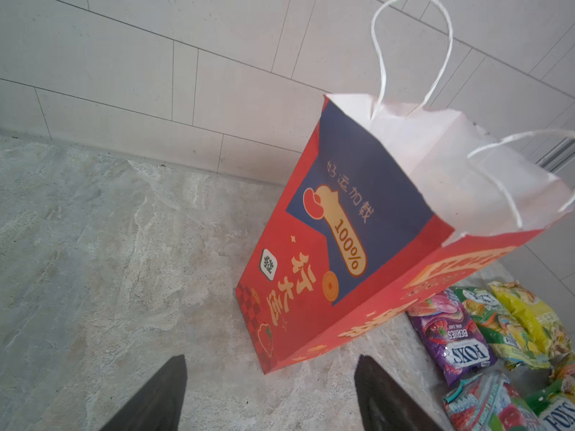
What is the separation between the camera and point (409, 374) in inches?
13.57

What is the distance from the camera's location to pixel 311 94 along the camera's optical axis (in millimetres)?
476

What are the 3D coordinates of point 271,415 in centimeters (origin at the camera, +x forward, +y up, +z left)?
(25.2, -20.2, 1.8)

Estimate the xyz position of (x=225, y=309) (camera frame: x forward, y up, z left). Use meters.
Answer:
(0.316, -0.118, 0.084)

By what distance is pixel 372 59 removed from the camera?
0.449m

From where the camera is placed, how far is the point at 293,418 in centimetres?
25.8

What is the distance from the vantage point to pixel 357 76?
1.525ft

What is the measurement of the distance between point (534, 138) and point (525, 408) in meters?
0.583

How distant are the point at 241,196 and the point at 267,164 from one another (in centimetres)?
12.9

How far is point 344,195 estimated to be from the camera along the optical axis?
154 millimetres

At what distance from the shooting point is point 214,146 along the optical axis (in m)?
0.515

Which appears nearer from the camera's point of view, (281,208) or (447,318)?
(281,208)

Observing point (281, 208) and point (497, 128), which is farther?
point (497, 128)

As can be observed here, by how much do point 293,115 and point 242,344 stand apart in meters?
0.403

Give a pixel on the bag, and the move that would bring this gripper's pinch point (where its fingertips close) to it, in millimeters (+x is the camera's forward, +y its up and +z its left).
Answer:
(348, 261), offset (64, 25, -44)

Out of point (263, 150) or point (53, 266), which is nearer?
point (53, 266)

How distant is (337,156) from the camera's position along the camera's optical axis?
15.5 cm
